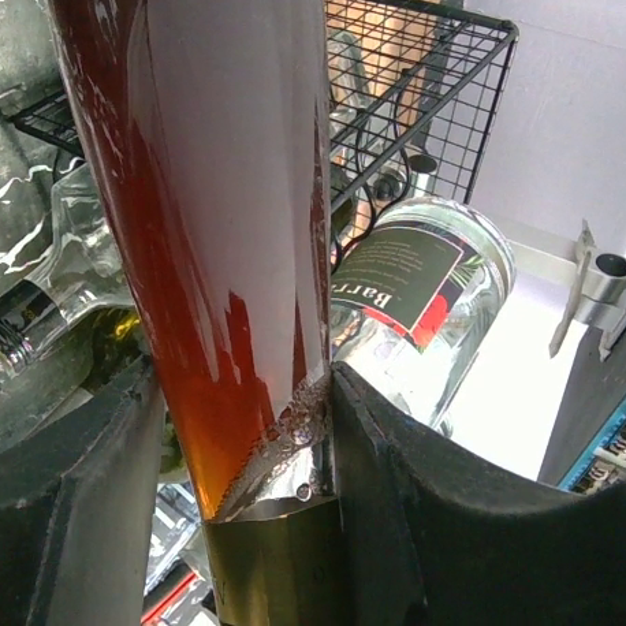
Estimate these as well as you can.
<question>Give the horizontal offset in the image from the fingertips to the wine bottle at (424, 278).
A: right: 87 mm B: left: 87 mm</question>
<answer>A</answer>
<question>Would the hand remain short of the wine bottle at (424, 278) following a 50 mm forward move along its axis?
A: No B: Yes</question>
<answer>B</answer>
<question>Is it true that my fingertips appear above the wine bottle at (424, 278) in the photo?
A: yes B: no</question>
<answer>B</answer>
